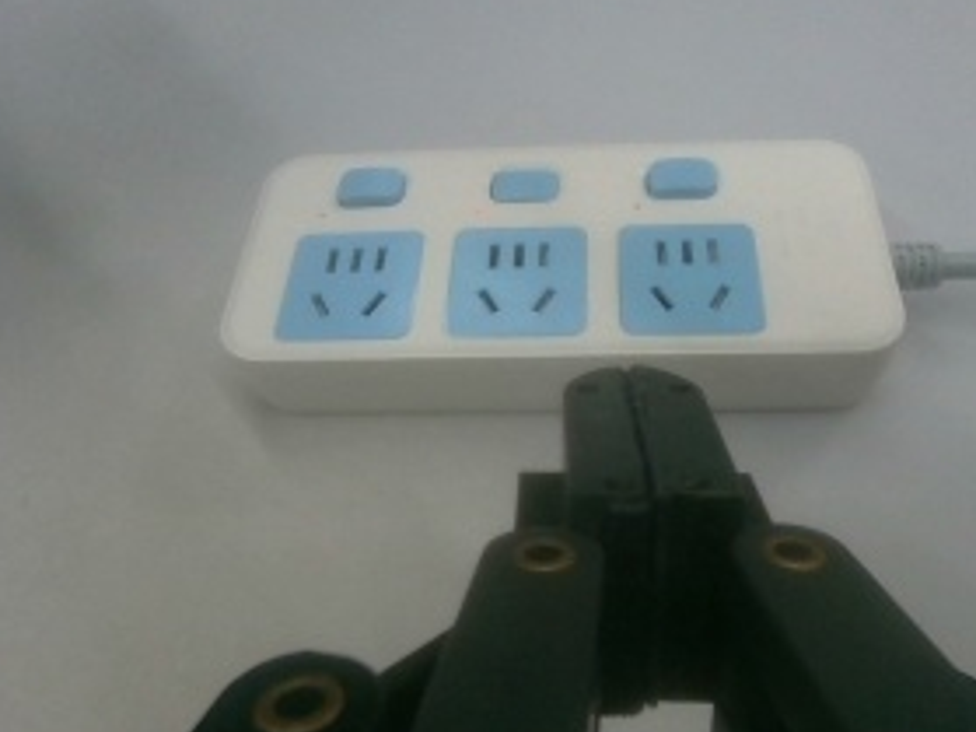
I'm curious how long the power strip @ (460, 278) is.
16.5 centimetres
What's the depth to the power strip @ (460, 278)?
19.0 centimetres
